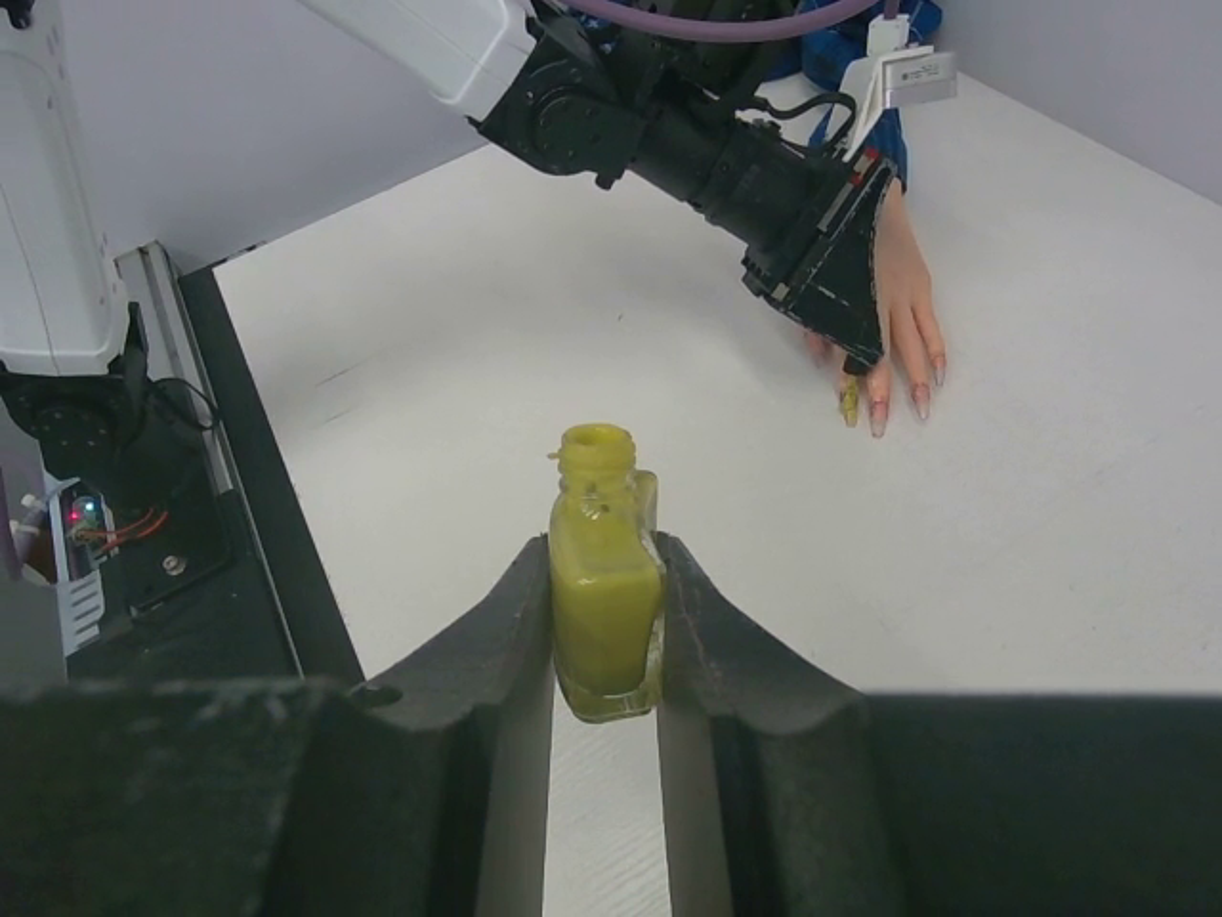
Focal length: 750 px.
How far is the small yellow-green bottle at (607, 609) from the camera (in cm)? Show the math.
Real span: about 4.8 cm
Edge pixels: (607, 425), (607, 721)
Span in pixels = 721 - 425 = 296 px
Depth = focal length * real span / span in pixels = 750 * 4.8 / 296 = 12.2 cm
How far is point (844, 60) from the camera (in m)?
0.646
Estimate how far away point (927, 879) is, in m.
0.030
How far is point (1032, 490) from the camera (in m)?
0.449
